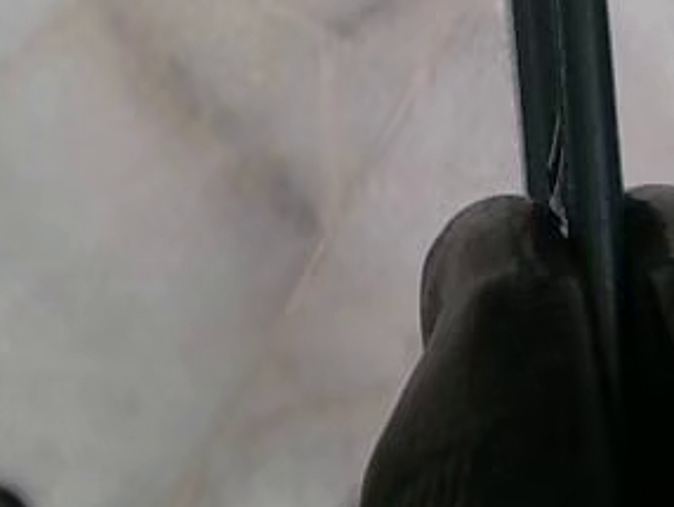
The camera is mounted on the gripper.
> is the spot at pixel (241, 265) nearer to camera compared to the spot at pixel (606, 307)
nope
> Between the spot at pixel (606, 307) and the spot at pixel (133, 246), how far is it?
649 mm
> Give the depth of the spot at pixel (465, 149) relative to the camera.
656 mm
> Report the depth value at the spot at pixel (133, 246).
699 mm
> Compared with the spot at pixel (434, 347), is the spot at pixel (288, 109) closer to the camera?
nope
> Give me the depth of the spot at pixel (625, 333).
71 mm
